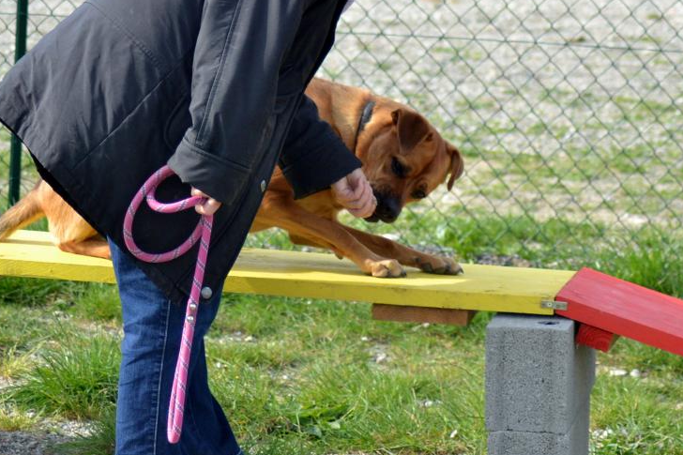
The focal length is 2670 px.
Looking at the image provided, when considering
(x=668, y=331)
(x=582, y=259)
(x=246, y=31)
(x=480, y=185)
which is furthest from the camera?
(x=480, y=185)

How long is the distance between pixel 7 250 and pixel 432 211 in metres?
5.25

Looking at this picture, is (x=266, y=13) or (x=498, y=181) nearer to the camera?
(x=266, y=13)

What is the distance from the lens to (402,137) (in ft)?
27.7

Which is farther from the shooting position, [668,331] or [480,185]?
[480,185]

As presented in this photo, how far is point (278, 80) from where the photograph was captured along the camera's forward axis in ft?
19.9

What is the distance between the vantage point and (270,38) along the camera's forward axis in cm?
581

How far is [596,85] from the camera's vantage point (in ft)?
60.4

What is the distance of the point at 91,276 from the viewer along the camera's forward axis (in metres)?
7.55

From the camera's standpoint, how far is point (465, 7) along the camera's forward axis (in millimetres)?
22387

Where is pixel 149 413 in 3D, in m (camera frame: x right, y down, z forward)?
(-0.48, 0.47, 6.70)

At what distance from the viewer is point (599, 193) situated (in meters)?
13.9

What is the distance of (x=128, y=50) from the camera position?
20.3 feet

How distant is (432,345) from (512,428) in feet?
10.5

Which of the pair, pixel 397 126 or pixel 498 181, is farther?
pixel 498 181

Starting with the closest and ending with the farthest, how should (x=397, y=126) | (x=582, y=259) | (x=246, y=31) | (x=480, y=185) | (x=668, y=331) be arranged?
1. (x=246, y=31)
2. (x=668, y=331)
3. (x=397, y=126)
4. (x=582, y=259)
5. (x=480, y=185)

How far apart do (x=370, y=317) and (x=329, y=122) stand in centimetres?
226

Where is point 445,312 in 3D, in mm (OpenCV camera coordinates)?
(287, 236, 7400)

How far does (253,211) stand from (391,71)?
12235 millimetres

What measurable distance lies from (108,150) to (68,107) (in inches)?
5.5

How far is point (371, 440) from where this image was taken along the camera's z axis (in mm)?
8463

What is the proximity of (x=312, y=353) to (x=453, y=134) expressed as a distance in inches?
241

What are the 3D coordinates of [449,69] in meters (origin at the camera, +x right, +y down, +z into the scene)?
(0.76, -1.11, 18.85)
